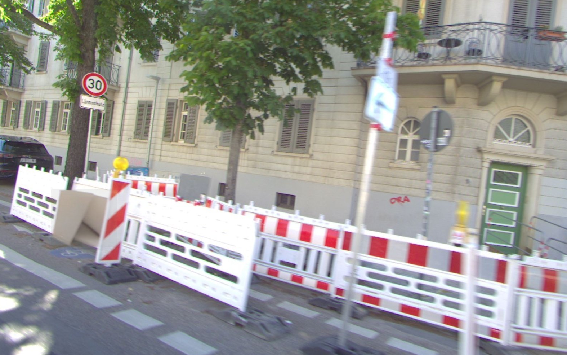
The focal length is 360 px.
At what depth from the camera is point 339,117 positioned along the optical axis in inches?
416

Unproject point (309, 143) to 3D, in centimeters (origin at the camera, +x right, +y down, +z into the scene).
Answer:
(84, -103, 1109)

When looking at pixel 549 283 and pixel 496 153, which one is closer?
pixel 549 283

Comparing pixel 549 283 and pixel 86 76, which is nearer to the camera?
pixel 549 283

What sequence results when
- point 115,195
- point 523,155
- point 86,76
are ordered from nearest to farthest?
point 115,195
point 523,155
point 86,76

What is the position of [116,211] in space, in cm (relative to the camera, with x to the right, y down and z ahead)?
(-219, 44, 480)

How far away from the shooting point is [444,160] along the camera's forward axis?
904cm

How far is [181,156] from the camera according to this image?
46.9 feet

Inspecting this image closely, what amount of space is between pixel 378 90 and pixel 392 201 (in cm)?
742

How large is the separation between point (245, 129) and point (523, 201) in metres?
7.43

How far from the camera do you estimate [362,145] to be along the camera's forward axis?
410 inches

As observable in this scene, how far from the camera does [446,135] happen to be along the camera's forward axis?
16.0 ft

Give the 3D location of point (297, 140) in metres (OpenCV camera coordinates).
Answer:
(0.45, -1.14, 11.38)

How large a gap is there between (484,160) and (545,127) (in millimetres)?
1761

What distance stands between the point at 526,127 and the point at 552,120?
57cm

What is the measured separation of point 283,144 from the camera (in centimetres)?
1168

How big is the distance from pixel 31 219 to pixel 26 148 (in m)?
7.37

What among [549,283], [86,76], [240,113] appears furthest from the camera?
[86,76]

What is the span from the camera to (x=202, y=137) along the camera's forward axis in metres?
13.7

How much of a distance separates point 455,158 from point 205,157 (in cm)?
869

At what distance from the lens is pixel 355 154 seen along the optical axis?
10.2 metres

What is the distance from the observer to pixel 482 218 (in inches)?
359

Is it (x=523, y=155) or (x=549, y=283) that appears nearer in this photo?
(x=549, y=283)
